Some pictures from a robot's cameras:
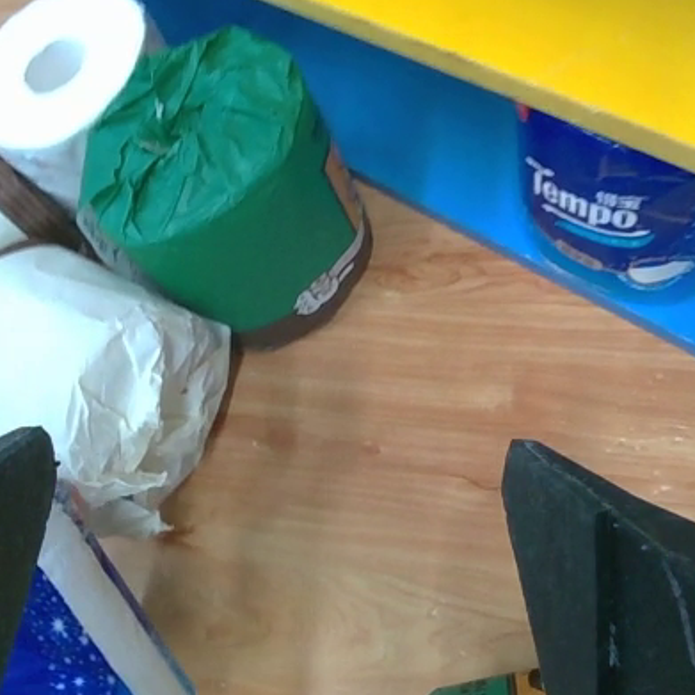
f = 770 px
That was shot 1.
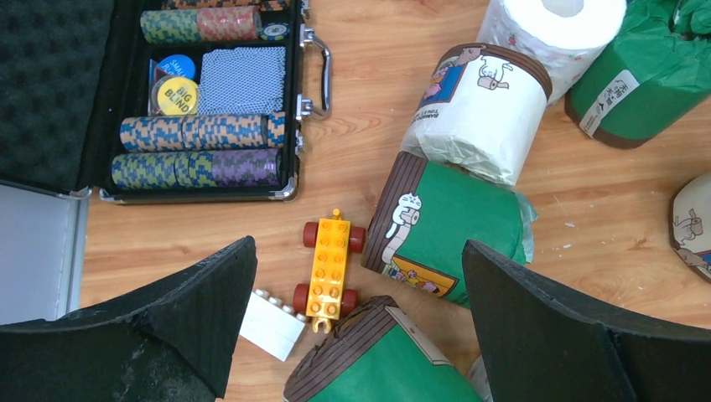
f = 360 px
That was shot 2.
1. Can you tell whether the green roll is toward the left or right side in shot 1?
left
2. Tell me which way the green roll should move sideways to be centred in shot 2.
left
